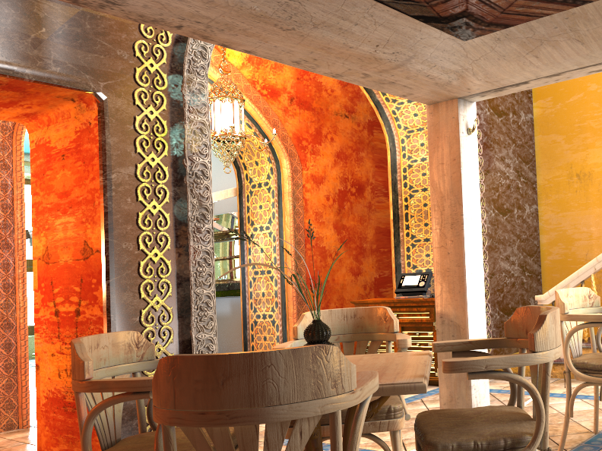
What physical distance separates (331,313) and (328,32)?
183 cm

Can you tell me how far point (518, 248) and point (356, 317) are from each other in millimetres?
5215

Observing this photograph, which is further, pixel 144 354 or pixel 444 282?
pixel 444 282

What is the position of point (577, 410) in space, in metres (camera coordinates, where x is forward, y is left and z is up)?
(5.51, -2.53, -1.70)

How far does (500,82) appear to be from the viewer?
3693mm

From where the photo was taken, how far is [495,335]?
8.02 metres

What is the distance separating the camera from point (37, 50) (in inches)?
181

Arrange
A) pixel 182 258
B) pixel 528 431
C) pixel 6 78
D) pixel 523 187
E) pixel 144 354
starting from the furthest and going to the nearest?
pixel 523 187 > pixel 182 258 > pixel 6 78 > pixel 144 354 > pixel 528 431

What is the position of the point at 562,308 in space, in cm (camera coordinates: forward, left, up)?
(432, -184, -59)

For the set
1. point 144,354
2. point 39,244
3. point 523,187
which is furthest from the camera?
point 523,187

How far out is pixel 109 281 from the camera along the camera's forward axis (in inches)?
187

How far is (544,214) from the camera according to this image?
9.02m

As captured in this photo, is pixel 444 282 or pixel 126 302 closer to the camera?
pixel 444 282

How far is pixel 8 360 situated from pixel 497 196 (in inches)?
230

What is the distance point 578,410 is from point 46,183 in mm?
4834

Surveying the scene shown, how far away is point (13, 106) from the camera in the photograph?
5.15 metres

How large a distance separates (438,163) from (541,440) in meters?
2.05

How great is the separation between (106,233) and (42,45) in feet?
4.11

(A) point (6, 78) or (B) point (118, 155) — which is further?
(B) point (118, 155)

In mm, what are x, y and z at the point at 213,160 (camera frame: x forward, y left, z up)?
(12468, 1538, 1175)

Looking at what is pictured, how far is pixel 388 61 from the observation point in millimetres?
3340

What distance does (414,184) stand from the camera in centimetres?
827

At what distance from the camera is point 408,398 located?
6.88 m
